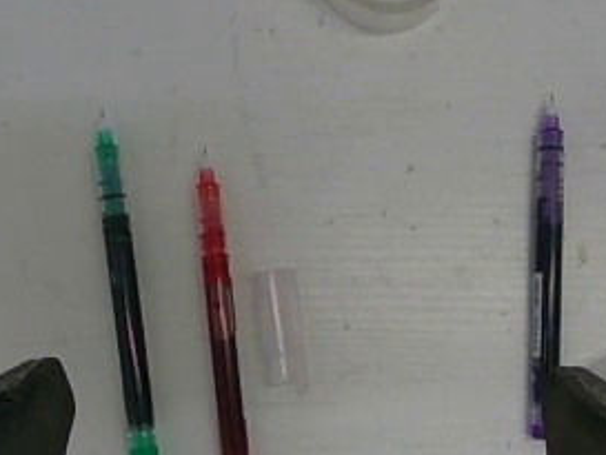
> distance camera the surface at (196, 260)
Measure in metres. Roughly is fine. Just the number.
0.31
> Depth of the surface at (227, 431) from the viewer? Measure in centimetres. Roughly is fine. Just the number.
29
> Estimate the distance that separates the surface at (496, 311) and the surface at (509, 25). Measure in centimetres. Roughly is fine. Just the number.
11
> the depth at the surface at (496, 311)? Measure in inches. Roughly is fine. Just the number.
12
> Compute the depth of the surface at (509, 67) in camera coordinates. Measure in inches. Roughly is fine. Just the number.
13
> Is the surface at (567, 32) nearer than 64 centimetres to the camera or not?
Yes.
